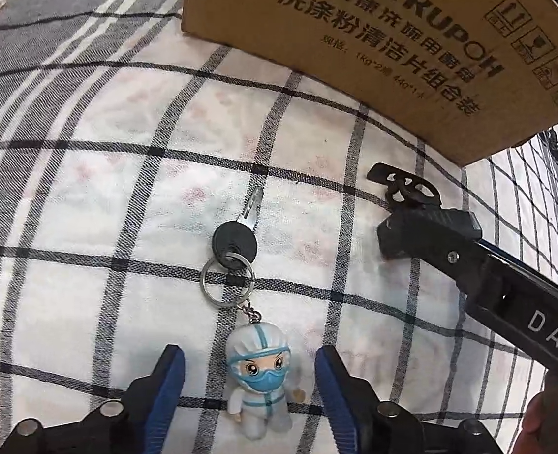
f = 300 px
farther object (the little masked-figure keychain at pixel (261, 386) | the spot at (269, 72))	spot at (269, 72)
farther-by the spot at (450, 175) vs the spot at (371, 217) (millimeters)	40
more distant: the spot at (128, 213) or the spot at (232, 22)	spot at (232, 22)
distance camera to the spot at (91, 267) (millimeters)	114
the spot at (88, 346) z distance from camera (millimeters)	104
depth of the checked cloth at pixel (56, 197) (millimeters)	115
